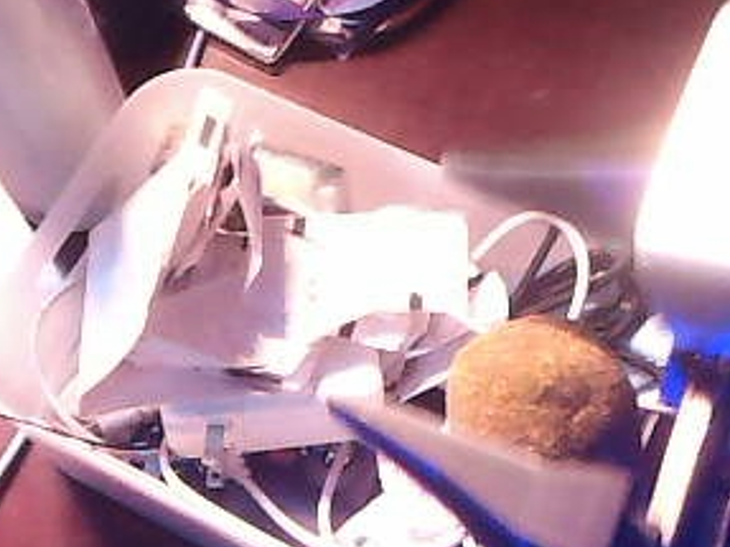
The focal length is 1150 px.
- Quick check: how far is the spot at x=57, y=492 from the spot at x=624, y=296?
1. 23.6 cm 2. 51.2 cm 3. 111.1 cm
- 1.
- For this image, determine the depth of the spot at x=283, y=230.
1. 92.6 cm 2. 43.0 cm 3. 428.2 cm 4. 199.1 cm
- 2.
- What is the distance between the camera and the spot at x=647, y=375?
1. 61.9 cm 2. 38.9 cm 3. 24.4 cm
- 2.
- How far is the spot at x=377, y=169 from me, looking through this camera?
1. 43.2 cm 2. 63.0 cm
- 1.
